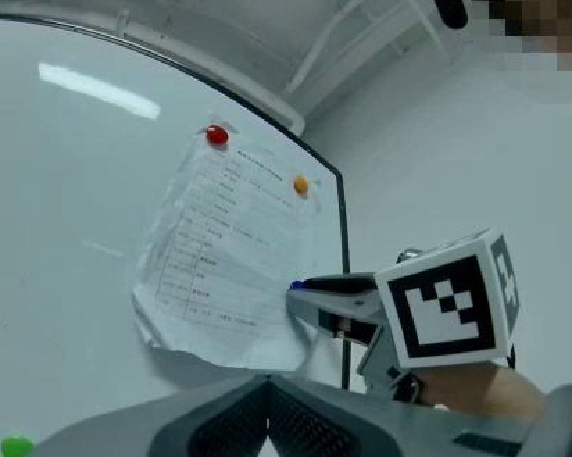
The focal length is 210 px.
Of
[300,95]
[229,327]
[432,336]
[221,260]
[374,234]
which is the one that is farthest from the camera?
[300,95]

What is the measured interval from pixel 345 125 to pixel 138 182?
191.8 cm

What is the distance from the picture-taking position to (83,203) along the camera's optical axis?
132mm

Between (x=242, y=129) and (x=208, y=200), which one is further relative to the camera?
(x=242, y=129)

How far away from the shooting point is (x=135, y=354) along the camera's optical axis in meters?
0.115

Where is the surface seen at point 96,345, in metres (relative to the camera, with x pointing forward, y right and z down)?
(0.099, -0.137, 0.078)

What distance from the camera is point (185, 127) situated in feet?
0.781

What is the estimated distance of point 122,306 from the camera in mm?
124

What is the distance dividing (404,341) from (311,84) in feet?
6.898

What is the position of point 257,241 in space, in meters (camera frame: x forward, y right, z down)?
(0.238, -0.032, 0.014)

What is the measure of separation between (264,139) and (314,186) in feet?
0.376

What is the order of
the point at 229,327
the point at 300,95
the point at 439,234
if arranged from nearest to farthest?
the point at 229,327 < the point at 439,234 < the point at 300,95

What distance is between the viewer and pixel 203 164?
23.2cm

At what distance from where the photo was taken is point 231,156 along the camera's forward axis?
26.8 cm

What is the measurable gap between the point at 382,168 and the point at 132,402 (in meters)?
1.504

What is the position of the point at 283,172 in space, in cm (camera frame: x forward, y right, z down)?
(32.9, -0.3, -8.7)

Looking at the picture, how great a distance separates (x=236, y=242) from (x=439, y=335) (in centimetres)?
19.0

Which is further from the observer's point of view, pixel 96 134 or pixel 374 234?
pixel 374 234

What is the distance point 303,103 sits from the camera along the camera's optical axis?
1.866 meters

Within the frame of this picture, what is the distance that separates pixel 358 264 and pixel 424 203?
476mm

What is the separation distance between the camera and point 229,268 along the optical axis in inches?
7.76

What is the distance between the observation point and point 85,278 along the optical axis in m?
0.113

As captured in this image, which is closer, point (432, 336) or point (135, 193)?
point (432, 336)
